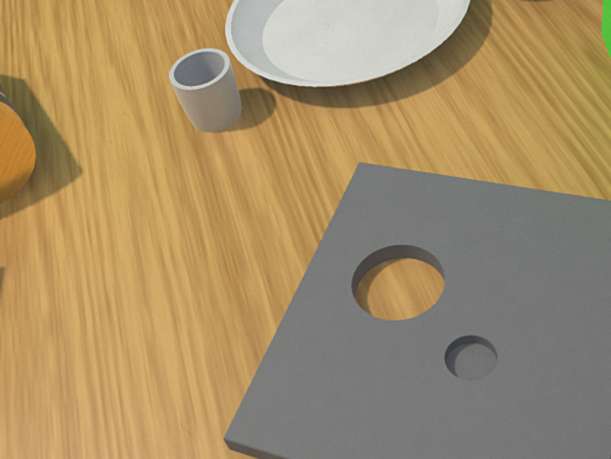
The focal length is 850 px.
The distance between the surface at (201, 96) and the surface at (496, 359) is 20 centimeters.
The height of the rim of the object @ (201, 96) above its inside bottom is 3 centimeters.
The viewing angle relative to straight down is 42°.
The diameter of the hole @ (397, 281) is 4 centimeters.
